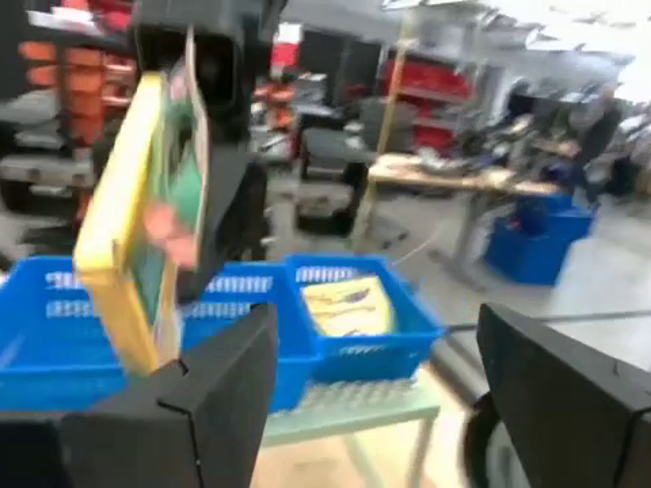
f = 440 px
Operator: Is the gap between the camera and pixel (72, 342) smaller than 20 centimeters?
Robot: no
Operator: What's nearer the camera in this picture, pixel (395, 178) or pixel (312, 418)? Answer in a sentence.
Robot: Of pixel (395, 178) and pixel (312, 418), nearest the camera position is pixel (312, 418).
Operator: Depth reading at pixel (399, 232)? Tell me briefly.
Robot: The camera's distance to pixel (399, 232) comes out to 352 centimeters.
